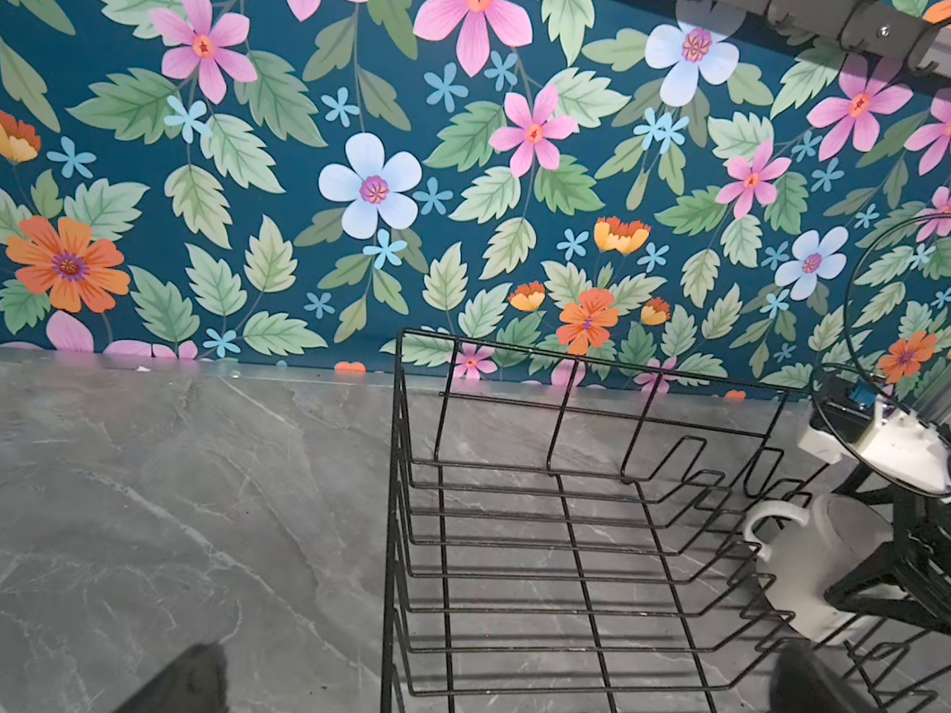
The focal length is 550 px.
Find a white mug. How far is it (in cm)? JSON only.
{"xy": [836, 531], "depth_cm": 41.3}
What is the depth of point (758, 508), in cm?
46.8
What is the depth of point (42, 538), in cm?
37.7
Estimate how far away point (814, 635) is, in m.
0.439
